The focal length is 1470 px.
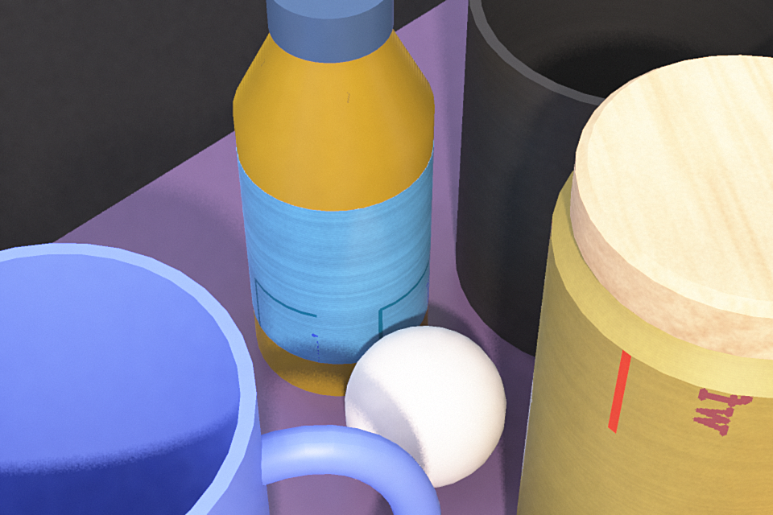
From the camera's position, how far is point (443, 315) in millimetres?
440

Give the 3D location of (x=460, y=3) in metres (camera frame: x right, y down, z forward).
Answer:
(0.027, -0.093, 0.540)

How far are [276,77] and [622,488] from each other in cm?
12.9

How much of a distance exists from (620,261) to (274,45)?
0.126 metres

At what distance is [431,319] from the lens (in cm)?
43.9

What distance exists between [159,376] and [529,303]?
0.127 meters

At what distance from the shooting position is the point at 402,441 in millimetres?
372

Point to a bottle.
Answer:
(334, 187)

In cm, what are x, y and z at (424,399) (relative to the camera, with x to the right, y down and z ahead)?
(1.0, 3.6, 37.0)

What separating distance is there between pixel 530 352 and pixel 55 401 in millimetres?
149

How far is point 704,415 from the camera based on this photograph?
0.872 ft

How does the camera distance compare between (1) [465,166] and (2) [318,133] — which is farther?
(1) [465,166]

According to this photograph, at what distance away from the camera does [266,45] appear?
35.6 cm

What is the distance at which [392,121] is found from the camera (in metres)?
0.355

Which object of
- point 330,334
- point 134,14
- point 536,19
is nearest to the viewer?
point 330,334

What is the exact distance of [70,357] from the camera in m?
0.327

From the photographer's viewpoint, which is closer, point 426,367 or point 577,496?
point 577,496

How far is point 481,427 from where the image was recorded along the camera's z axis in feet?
1.233
